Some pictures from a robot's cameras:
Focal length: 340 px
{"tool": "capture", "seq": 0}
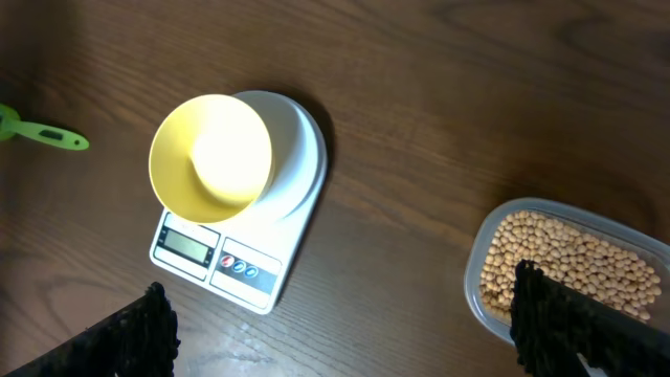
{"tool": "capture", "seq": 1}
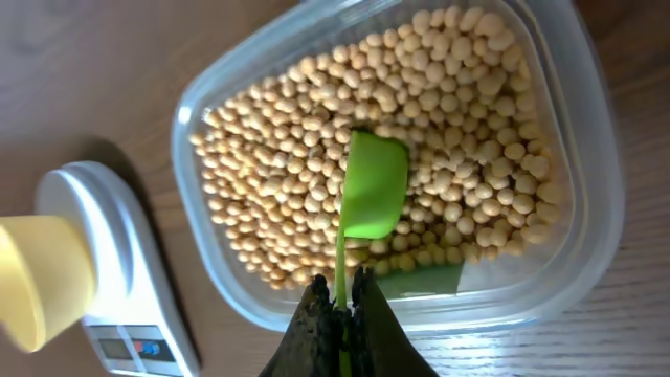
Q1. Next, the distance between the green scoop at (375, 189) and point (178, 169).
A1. Straight line: 3.7 inches.

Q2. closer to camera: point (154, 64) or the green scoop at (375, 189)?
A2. The green scoop at (375, 189) is nearer the lens.

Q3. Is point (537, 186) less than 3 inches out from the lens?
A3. No

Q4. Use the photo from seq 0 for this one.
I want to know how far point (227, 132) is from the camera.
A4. 13.5 inches.

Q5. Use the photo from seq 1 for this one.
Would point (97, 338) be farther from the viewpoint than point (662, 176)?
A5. Yes

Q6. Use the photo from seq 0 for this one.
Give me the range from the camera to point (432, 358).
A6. It's about 13.3 inches away.

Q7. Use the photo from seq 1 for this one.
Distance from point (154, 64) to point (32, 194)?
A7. Close to 11.8 inches.

